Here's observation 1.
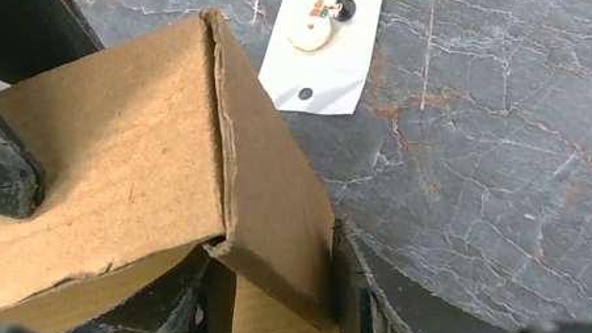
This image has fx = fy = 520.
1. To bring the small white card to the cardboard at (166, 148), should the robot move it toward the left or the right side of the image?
Left
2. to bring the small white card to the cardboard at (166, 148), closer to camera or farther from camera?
Closer
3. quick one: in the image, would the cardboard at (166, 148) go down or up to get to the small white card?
Up
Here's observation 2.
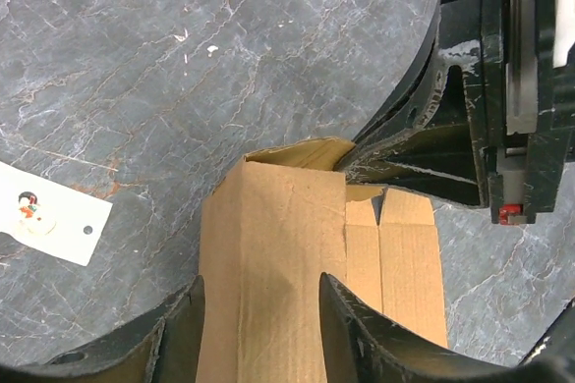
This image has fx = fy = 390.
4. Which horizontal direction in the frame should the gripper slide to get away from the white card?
Right
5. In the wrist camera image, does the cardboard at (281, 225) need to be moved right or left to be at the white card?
Left
